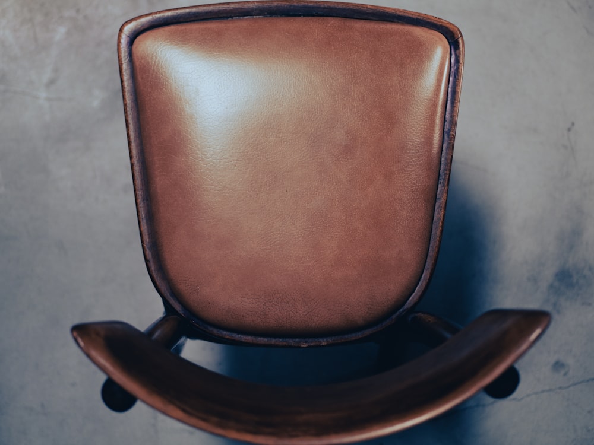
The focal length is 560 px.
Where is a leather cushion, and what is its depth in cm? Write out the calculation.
Location: (291, 167)
Endpoints: (282, 17), (301, 335)
Apparent size = √((301 - 282)² + (335 - 17)²) = 319 px
Actual size ≈ 40.0 cm
Depth = focal length · actual size / apparent size = 560 · 40.0 / 319 = 70.2 cm
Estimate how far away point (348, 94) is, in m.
0.686
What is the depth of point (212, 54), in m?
0.674
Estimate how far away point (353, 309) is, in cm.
73.3
